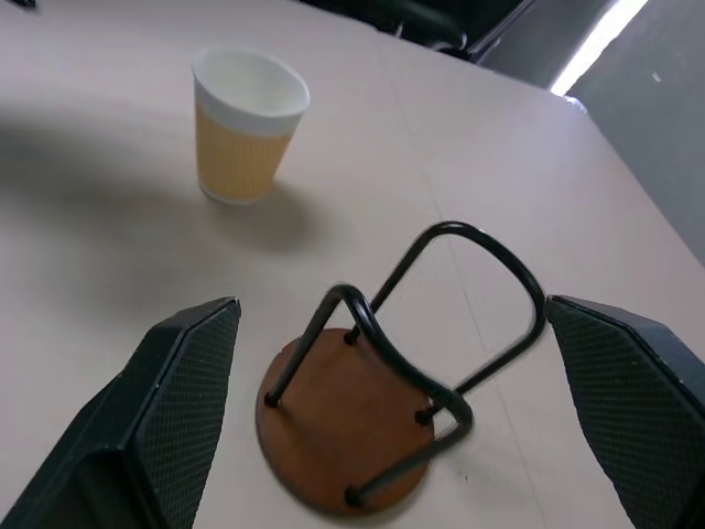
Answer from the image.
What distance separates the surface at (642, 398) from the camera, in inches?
The surface at (642, 398) sits about 2.8 inches away.

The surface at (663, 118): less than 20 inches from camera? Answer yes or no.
No.

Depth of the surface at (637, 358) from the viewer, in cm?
It's roughly 7.2 centimetres from the lens.

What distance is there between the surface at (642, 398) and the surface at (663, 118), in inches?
Straight line: 39.8 inches.

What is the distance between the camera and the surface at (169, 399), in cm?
The surface at (169, 399) sits about 6.6 centimetres away.

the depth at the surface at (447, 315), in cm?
Estimated at 31.9 centimetres.

